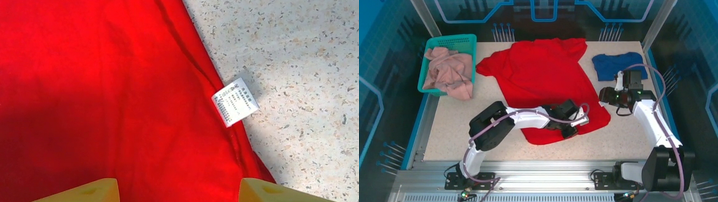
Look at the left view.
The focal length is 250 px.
Query: if the hand moves 50 mm straight ahead, does it still fall short of the white care label at (236, 101)
Reply YES or NO.
Result: YES.
Query: What's the approach distance from the fingertips to the red cloth at (87, 59)?
Result: 190 mm.
Query: how much left or right till im lined up with the white care label at (236, 101)
Result: 49 mm to the right.
Query: How far across, left or right, is the red cloth at (87, 59) from the jaws?
Result: 98 mm to the left.
